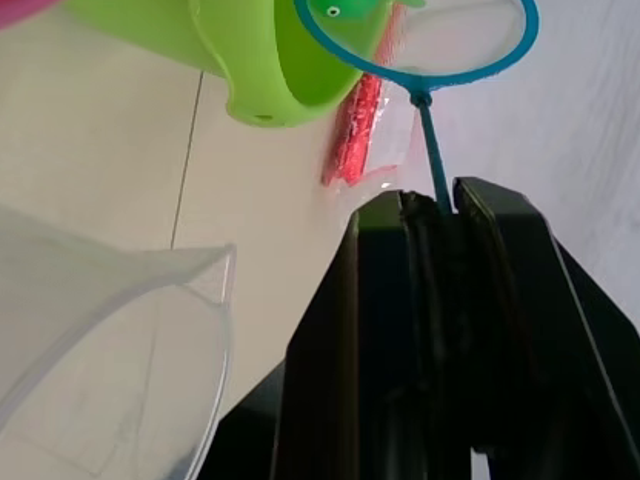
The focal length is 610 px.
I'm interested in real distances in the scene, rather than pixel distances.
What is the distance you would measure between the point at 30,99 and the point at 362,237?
0.578 ft

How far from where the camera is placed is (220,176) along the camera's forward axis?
0.33 m

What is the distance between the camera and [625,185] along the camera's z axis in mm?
636

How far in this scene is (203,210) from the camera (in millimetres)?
330

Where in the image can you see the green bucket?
[277,2]

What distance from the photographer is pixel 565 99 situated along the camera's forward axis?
0.64 metres

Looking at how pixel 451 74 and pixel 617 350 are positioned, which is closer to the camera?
pixel 617 350

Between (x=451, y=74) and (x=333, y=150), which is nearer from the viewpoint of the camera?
(x=451, y=74)

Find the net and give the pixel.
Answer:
(416, 5)

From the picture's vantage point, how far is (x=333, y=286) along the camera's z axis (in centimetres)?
7.0

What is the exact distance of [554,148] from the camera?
0.65 meters

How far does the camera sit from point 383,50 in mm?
173

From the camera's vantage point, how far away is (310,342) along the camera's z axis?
2.61 inches

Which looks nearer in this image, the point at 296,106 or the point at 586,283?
the point at 586,283

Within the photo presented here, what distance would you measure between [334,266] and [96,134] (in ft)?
0.64

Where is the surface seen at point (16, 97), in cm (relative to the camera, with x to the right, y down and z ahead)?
(-9.9, -4.7, 20.4)

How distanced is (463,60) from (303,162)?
246 mm

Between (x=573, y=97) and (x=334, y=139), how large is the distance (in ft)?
1.12

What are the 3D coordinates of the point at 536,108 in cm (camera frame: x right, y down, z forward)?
(24.2, -14.7, 64.6)
